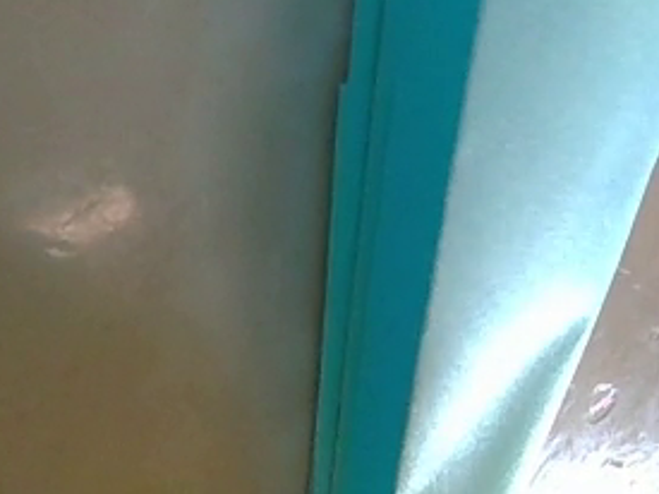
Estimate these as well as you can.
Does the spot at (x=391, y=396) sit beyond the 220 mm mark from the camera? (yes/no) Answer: no
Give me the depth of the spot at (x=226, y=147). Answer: 7.2 cm
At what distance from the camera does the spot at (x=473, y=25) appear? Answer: 8.5 cm
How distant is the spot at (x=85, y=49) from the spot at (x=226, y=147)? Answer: 1.4 cm
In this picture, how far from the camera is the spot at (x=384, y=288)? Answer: 8.9 cm
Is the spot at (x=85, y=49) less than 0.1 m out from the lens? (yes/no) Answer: yes
